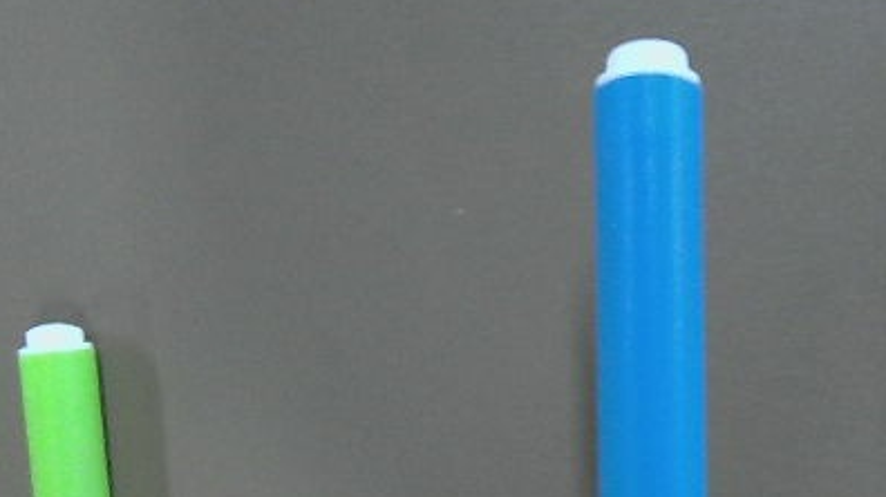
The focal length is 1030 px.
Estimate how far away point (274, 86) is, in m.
0.223
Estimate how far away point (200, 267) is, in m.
0.225
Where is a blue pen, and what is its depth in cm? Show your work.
Position in the image: (647, 90)
Opposite edges: (600, 455), (706, 454)
Size in pixels = √((706 - 600)² + (455 - 454)²) = 106 px
Physical size ≈ 1.5 cm
Depth = focal length · physical size / size in pixels = 1030 · 1.5 / 106 = 14.6 cm
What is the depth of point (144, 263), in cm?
22.7
